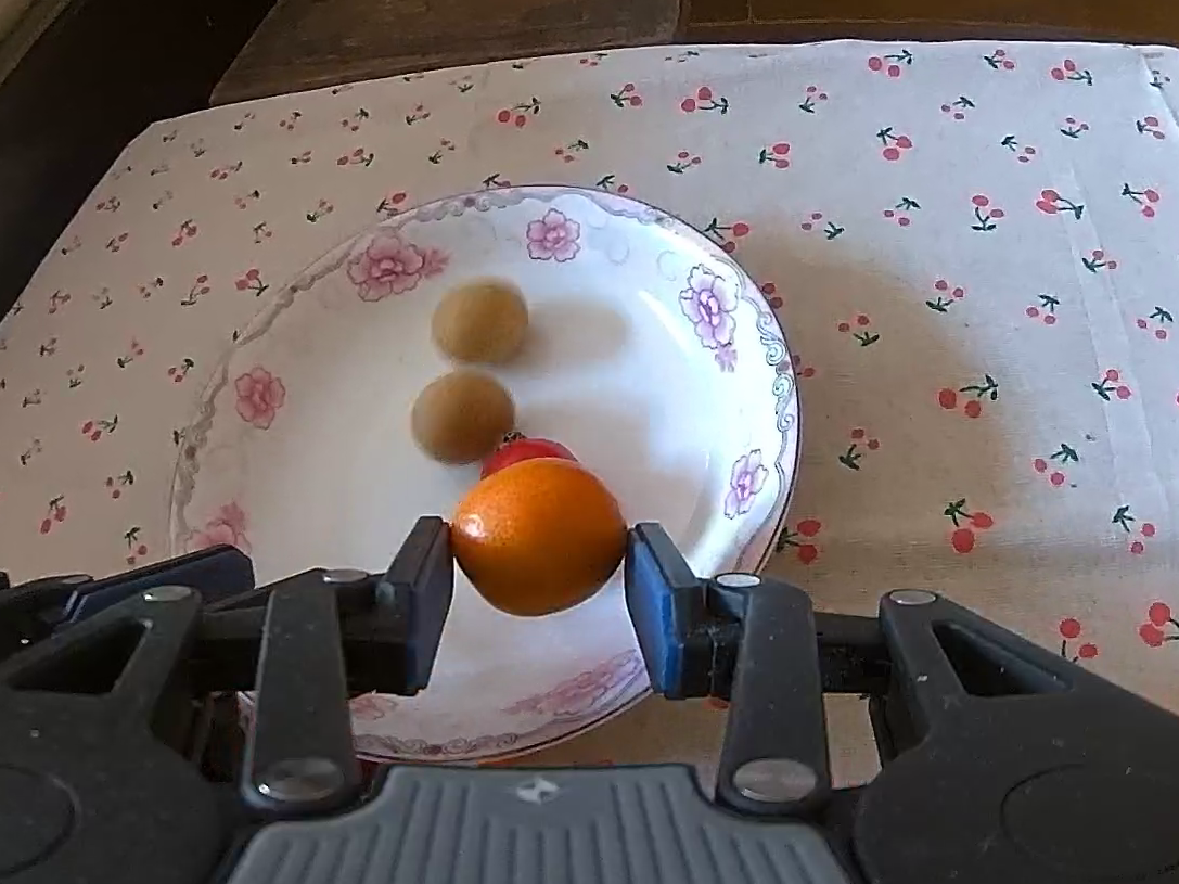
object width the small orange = 2.9 cm
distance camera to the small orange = 13.5 cm
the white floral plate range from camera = 24.2 cm
